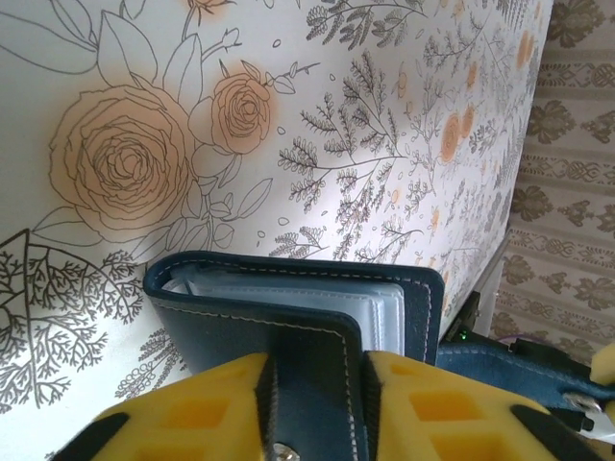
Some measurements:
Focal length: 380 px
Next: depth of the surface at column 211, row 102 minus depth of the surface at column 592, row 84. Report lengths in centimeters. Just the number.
-42
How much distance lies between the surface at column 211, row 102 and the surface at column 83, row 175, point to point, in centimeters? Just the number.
4
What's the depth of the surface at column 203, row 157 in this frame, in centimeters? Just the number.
12
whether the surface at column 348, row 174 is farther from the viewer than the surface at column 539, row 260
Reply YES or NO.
NO
